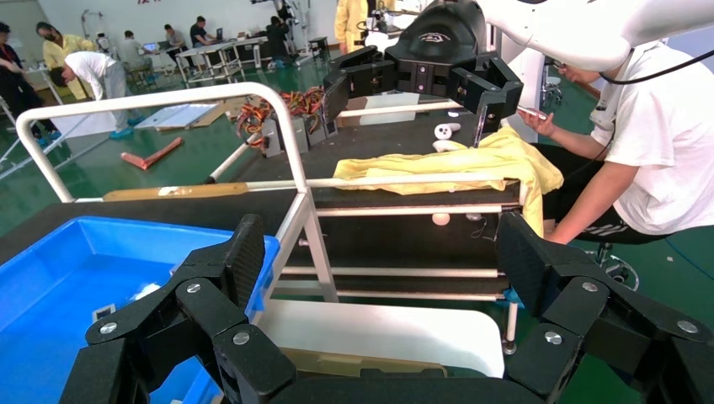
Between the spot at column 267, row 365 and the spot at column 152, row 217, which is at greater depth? spot at column 152, row 217
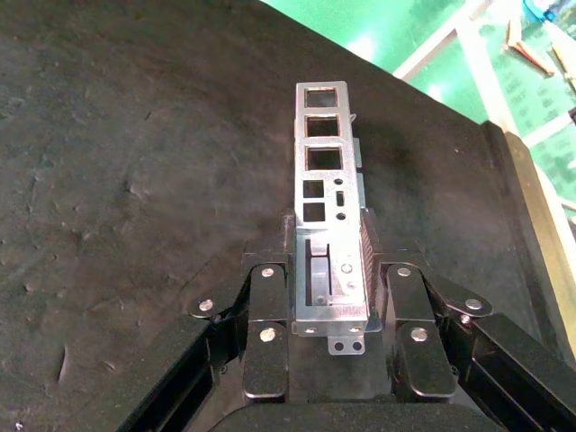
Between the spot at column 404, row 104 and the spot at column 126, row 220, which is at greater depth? spot at column 404, row 104
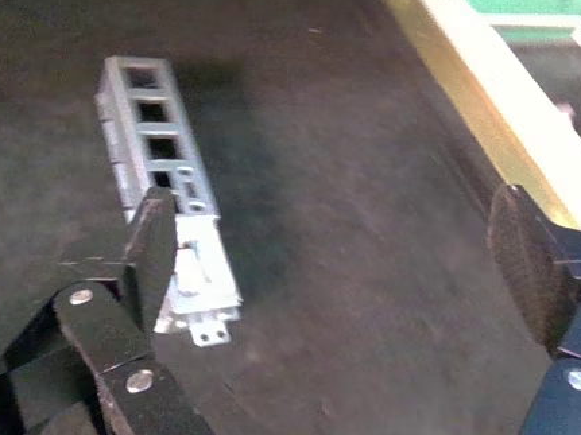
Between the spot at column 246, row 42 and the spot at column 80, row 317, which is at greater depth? spot at column 246, row 42
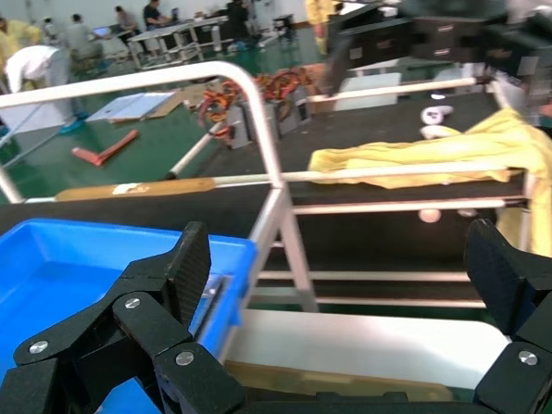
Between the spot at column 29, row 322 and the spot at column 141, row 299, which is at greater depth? spot at column 29, row 322
